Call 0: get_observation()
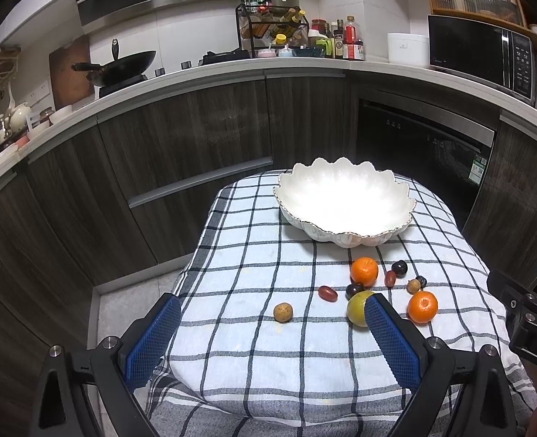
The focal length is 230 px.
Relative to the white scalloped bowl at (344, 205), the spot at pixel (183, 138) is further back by 218 millimetres.
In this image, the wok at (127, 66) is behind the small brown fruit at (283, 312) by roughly 326 millimetres.
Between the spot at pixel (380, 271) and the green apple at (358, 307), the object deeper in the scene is the spot at pixel (380, 271).
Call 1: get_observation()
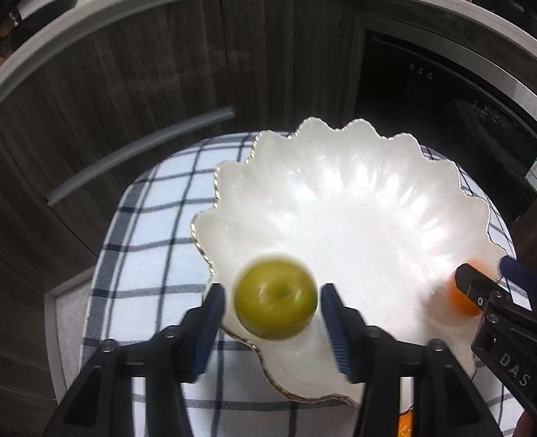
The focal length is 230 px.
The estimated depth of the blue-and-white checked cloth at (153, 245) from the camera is 222 millimetres.
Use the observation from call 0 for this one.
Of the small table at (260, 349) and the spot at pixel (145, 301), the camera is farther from the spot at pixel (145, 301).
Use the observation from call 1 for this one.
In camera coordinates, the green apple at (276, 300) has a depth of 94 millimetres.
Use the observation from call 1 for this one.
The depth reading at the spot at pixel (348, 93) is 642 millimetres.
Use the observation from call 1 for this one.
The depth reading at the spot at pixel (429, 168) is 212 millimetres.
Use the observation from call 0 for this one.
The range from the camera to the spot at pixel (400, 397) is 169 millimetres.
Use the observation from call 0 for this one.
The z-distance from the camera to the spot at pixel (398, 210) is 411 millimetres.
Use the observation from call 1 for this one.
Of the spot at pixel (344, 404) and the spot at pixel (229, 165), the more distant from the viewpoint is the spot at pixel (229, 165).
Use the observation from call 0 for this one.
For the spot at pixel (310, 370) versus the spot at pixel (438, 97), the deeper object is the spot at pixel (438, 97).
